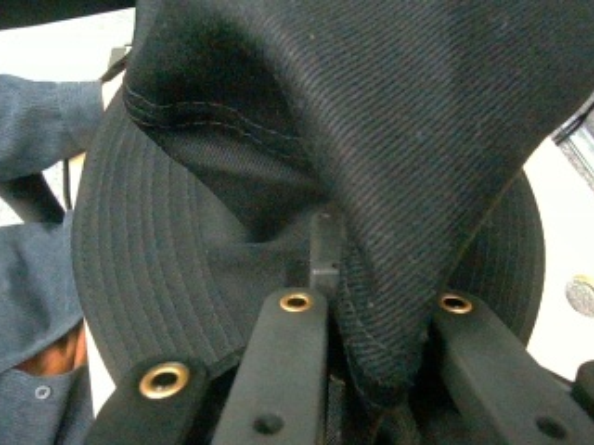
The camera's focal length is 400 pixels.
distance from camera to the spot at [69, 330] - 444 mm.
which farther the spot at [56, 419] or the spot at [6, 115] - The spot at [6, 115].
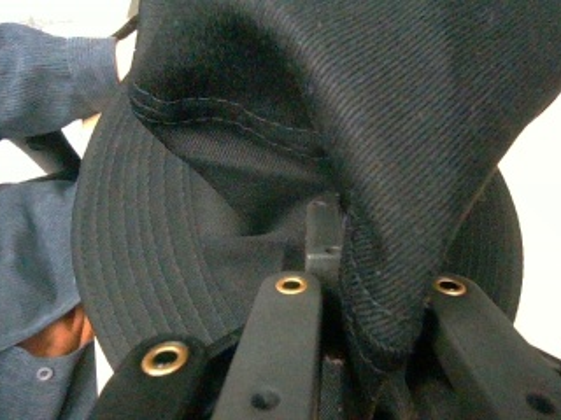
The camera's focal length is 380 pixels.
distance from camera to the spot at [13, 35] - 412 mm.
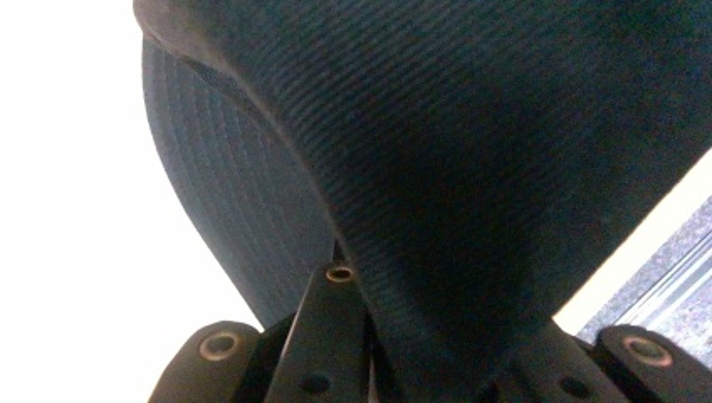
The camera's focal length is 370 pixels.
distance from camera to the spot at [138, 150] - 185 mm.
